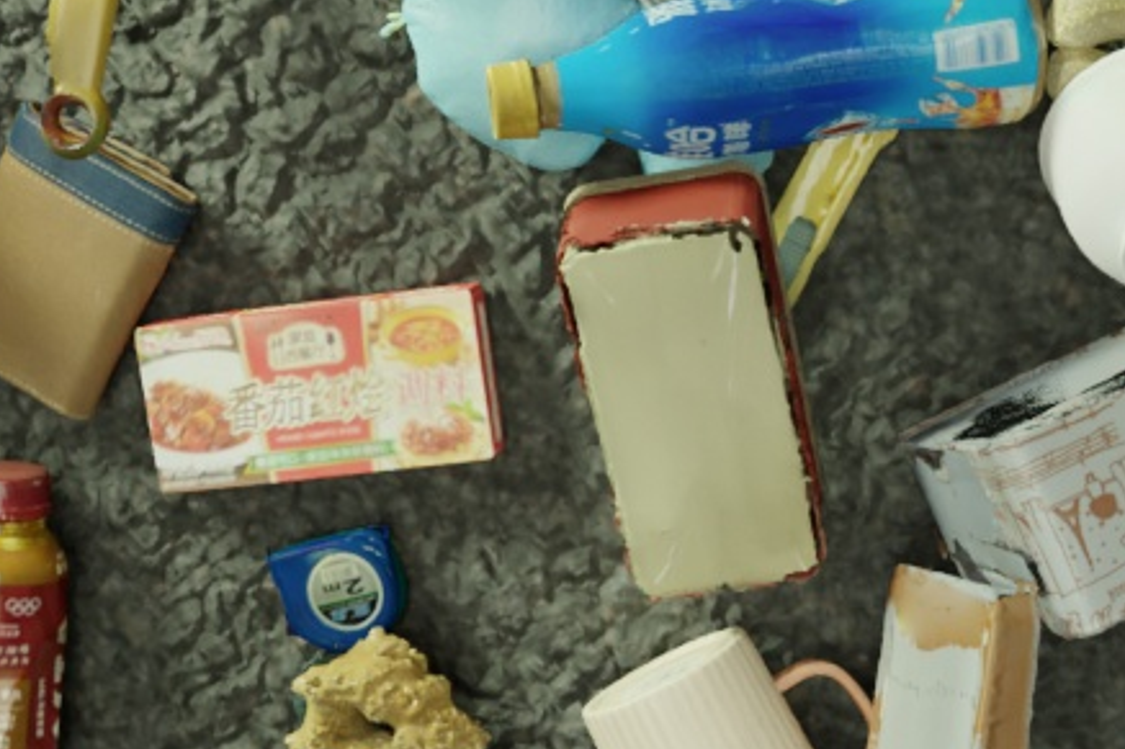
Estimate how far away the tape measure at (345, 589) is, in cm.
104.1
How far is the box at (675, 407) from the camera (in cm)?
95.5
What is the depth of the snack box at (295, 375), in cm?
102.8
